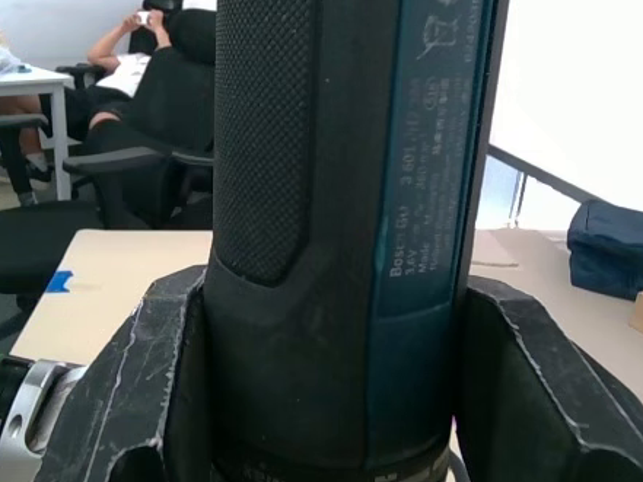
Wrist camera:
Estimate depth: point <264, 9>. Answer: 6.1 cm
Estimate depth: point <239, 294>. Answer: 7.1 cm
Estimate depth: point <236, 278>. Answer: 7.1 cm
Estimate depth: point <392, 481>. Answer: 7.8 cm
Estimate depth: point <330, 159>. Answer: 6.1 cm
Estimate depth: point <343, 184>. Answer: 6.1 cm
